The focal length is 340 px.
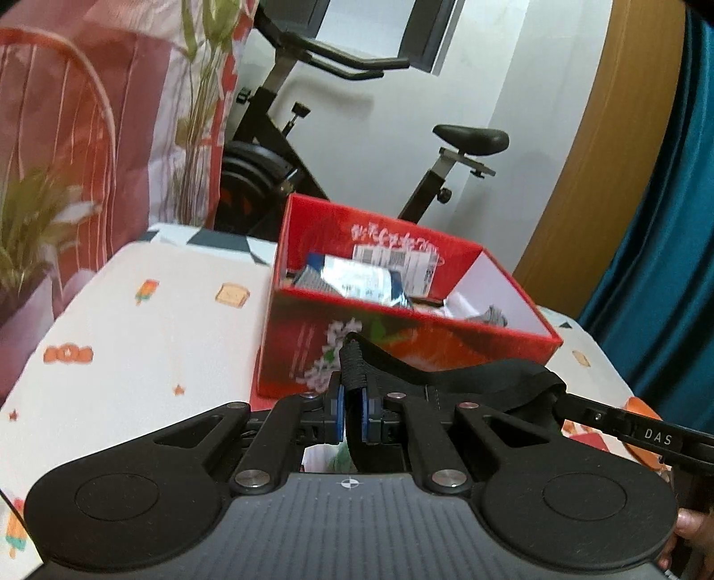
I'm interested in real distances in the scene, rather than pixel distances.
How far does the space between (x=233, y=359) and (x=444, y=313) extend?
0.982ft

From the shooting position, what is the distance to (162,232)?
0.49 m

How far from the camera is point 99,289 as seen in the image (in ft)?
1.08

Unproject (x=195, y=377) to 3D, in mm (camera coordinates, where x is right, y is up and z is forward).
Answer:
(-148, -73, 288)

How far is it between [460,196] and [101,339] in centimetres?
131.4

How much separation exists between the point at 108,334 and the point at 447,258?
455 millimetres

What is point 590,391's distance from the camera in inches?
18.06

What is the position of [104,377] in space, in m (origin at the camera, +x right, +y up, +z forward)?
(-0.231, -0.072, 0.245)

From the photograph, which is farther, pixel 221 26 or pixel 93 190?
pixel 221 26

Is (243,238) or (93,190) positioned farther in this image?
(243,238)

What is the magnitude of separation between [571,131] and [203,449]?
39.11 inches

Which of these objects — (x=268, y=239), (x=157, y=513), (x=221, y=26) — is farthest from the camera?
(x=268, y=239)

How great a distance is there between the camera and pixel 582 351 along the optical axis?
57.4cm

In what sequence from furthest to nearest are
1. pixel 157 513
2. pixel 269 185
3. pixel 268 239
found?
pixel 268 239, pixel 269 185, pixel 157 513

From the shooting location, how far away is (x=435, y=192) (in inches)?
38.67

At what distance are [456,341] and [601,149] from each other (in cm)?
76.2

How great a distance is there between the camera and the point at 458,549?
39mm

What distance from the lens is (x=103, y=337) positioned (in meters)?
0.28

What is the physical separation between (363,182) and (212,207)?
62.0cm

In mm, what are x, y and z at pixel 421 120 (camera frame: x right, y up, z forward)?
(263, 671, 1094)

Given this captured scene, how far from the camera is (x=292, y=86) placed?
39.19 inches

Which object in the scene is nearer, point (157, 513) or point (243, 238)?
point (157, 513)

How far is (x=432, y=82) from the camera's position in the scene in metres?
1.01
